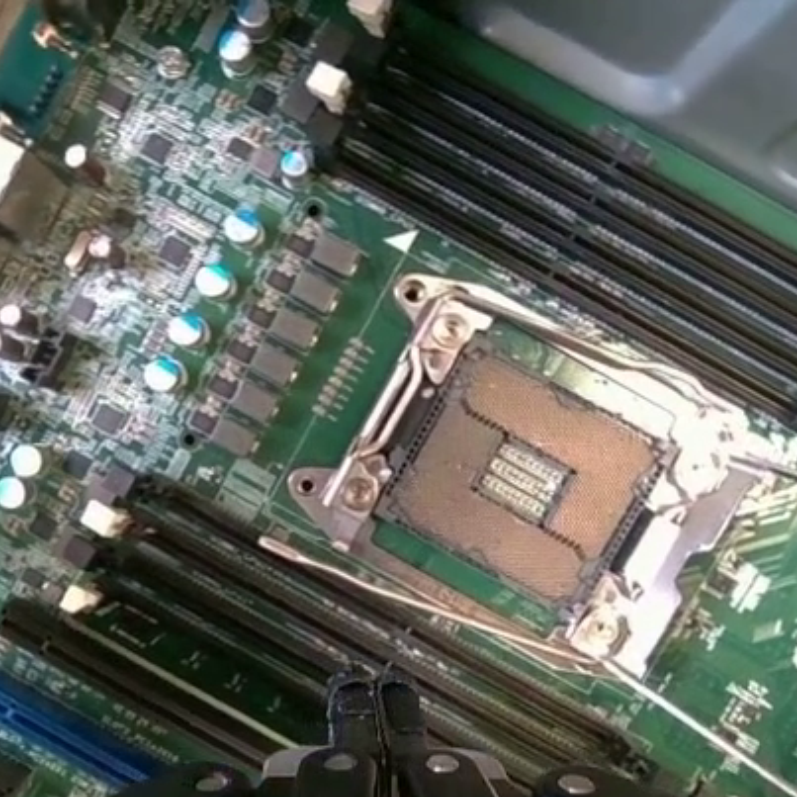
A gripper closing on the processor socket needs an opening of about 5.8 centimetres.
